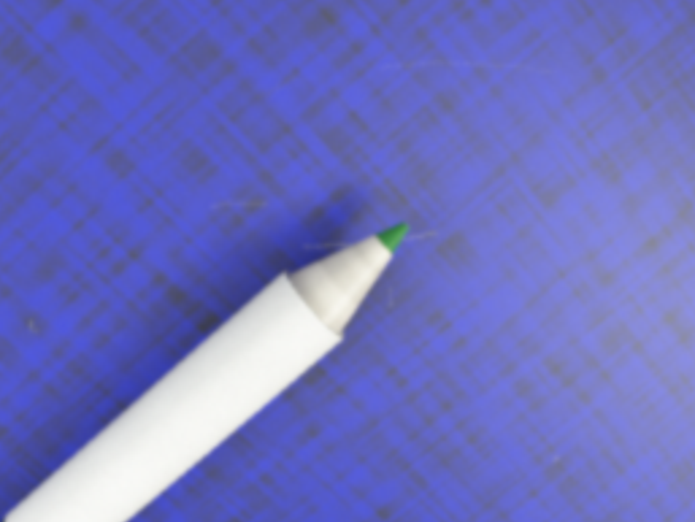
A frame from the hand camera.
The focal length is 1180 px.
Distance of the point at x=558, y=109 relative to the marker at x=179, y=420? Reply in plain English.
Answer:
~9.7 centimetres
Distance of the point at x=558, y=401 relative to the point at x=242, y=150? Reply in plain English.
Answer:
~9.3 centimetres
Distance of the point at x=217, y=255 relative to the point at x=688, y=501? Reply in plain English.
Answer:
~13.5 centimetres
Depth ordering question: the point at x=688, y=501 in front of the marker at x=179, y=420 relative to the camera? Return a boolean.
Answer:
false
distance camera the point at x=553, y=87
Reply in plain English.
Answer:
Roughly 23.2 centimetres.
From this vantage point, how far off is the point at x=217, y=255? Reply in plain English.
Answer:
About 23.1 centimetres.
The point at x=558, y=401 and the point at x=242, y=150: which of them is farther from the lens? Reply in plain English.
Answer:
The more distant is the point at x=558, y=401.
